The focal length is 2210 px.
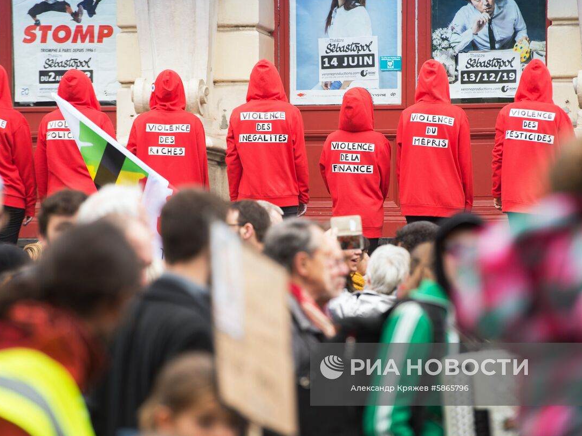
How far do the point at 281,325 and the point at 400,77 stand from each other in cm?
1849

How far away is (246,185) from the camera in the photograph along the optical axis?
64.8ft

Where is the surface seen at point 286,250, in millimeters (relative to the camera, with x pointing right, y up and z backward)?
(-17, -129, -8712)

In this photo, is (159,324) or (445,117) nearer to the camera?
(159,324)

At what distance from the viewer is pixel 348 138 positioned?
19.7 meters

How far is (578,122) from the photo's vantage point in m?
21.0

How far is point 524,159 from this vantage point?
18670 millimetres

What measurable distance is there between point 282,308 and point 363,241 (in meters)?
11.6

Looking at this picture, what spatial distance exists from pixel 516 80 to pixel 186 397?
706 inches

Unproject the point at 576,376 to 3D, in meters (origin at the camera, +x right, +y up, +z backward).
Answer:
(0.62, -0.34, -4.78)

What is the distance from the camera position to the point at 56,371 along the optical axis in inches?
196

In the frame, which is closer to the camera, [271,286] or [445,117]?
[271,286]

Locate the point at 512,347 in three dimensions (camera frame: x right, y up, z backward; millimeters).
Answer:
(530, -309, -5290)

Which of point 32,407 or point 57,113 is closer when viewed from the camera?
point 32,407

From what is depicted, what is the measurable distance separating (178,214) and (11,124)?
12630mm

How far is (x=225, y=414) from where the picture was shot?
228 inches

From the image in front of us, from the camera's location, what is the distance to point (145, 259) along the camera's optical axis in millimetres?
7415

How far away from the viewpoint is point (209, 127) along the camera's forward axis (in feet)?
74.5

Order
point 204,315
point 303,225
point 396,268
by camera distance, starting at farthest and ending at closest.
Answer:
point 396,268
point 303,225
point 204,315

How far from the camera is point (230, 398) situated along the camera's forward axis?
5296 millimetres

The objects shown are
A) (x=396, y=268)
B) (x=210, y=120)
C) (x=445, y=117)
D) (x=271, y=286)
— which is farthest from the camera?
(x=210, y=120)

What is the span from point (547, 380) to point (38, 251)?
8.92m

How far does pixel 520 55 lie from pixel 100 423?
55.1ft
